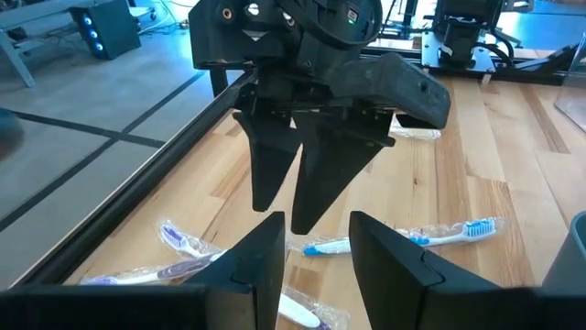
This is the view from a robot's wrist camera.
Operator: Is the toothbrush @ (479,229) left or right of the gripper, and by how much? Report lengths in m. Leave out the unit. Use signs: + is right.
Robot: 0.167
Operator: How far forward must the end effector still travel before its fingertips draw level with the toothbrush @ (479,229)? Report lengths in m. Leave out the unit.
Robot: 0.150
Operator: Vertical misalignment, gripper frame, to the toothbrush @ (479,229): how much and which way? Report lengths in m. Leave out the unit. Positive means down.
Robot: 0.097
